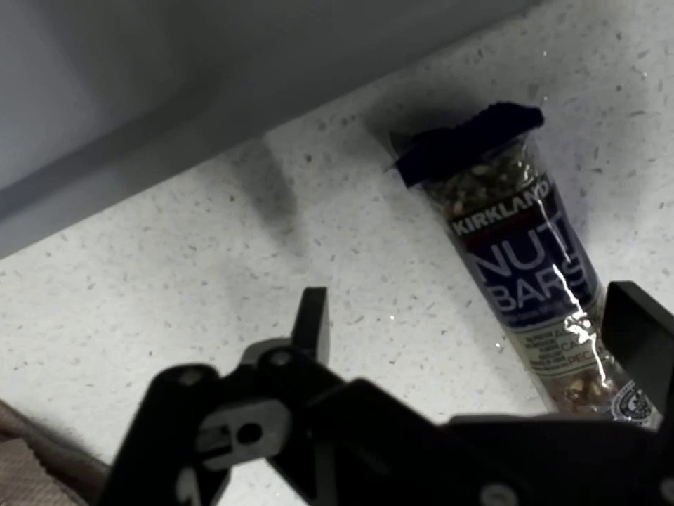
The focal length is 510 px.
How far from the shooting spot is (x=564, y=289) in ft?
0.512

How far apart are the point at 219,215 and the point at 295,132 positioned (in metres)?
0.043

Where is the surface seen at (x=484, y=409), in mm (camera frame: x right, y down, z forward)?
(60, 64, 207)

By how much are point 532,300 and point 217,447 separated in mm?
104

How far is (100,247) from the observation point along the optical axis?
0.660 ft

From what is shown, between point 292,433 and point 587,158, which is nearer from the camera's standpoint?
point 292,433

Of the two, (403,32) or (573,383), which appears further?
(573,383)

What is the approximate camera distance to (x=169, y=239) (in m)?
0.194

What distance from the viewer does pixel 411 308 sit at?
19.1 centimetres

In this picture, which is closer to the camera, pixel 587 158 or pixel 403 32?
pixel 403 32

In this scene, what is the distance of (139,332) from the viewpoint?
21.8 centimetres

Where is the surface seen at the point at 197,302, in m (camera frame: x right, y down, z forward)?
(-0.054, 0.019, 0.206)

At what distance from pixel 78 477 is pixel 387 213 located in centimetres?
20.5

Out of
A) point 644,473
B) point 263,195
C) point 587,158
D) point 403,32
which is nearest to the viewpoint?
point 644,473

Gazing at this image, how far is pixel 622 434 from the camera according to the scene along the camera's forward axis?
85 mm

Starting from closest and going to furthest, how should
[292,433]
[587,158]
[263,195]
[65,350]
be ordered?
1. [292,433]
2. [587,158]
3. [263,195]
4. [65,350]

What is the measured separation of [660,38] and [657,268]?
7.4 cm

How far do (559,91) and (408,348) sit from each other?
0.107 meters

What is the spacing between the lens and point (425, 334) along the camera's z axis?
19.5 centimetres

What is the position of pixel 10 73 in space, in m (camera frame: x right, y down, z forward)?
(-0.104, -0.058, 0.171)

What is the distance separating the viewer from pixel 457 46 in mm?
147

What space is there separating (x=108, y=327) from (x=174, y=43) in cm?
12.1

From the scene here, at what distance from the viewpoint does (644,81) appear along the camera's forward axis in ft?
0.466
